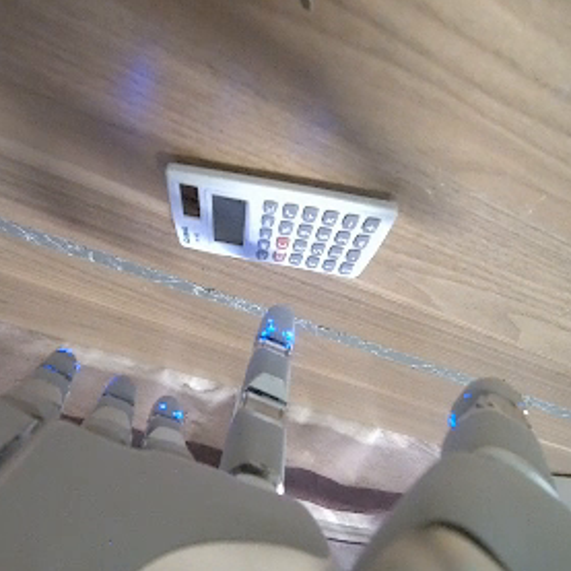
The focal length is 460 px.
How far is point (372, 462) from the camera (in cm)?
63.3
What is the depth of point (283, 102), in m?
0.138
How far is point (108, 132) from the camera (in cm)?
16.6
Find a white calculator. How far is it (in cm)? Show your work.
Position in the image: (250, 217)
Edge pixels: (171, 203), (382, 242)
Apparent span = √((382 − 171)² + (242 − 203)²) = 215 px
Actual span ≈ 8.5 cm
Distance from the camera = focal length × actual span / apparent span = 460 × 8.5 / 215 = 18.2 cm
